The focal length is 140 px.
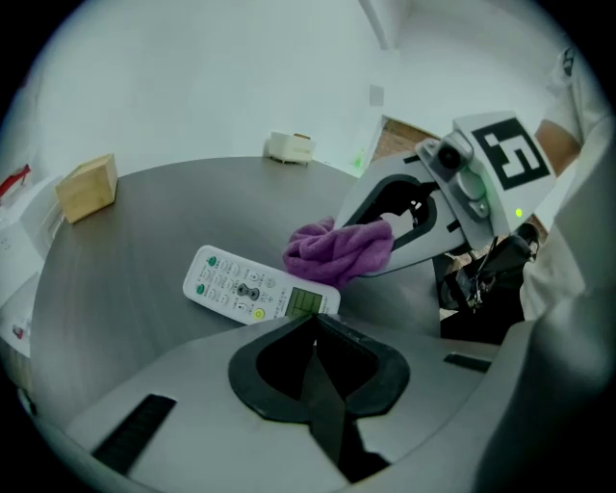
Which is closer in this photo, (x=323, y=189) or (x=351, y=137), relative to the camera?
(x=323, y=189)

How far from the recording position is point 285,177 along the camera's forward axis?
437 mm

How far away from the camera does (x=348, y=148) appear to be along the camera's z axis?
1.282 m

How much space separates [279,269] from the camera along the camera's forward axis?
158mm

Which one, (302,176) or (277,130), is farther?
(277,130)

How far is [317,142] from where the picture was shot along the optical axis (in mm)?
904

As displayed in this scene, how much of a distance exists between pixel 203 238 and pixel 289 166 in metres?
0.553

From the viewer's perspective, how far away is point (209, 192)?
0.829 feet

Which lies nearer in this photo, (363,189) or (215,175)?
(363,189)

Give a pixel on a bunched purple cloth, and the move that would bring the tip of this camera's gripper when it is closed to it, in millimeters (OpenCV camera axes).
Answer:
[337,251], offset (11, -48, -7)

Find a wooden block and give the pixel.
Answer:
[87,188]

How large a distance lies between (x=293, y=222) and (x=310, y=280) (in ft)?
0.468

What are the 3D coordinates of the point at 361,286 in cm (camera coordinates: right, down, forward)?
(6.2, 5.2, 16.8)

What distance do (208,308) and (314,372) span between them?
0.101m

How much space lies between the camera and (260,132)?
56.9 centimetres

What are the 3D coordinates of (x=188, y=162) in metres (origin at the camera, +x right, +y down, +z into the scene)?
(-0.443, -0.298, 0.390)

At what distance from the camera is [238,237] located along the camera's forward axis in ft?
0.588

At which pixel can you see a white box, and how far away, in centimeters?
(288, 146), 56.9 centimeters

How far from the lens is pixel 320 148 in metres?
0.973

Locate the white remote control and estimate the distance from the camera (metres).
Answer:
[253,286], 0.106 metres

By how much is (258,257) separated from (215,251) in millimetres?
54
